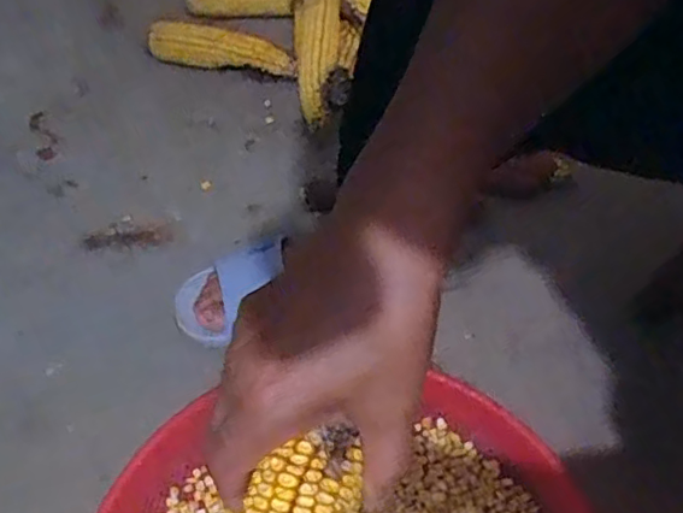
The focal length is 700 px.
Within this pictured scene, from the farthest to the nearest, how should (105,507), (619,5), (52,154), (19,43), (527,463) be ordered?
(19,43), (52,154), (527,463), (105,507), (619,5)

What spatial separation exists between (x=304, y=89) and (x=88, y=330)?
403 mm

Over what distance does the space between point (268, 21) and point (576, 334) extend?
1.896 feet

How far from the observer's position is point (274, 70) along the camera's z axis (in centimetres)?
95.2

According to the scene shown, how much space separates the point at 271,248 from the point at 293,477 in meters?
0.485

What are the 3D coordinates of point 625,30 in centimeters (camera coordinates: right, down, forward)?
(12.8, -10.0, 32.8)

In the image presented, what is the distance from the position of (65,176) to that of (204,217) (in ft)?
0.569

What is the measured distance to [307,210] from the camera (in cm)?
86.1

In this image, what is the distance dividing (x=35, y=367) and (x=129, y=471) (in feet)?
0.611

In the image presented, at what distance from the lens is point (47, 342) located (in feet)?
2.436

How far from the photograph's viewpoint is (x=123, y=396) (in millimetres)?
724

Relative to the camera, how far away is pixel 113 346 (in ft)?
2.463

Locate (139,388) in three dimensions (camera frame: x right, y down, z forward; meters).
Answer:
(-0.216, 0.142, 0.728)

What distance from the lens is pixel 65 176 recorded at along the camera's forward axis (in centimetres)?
84.5

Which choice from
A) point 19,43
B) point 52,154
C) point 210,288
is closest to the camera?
point 210,288

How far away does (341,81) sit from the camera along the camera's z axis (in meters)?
0.889

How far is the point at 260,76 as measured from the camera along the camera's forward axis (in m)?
0.948

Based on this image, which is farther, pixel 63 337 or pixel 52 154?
pixel 52 154

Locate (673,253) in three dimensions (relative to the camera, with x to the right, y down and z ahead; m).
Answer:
(0.351, -0.001, 0.744)

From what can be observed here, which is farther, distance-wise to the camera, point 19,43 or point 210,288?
point 19,43

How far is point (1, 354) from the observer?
2.381ft

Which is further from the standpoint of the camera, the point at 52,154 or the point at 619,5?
the point at 52,154

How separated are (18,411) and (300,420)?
1.776ft
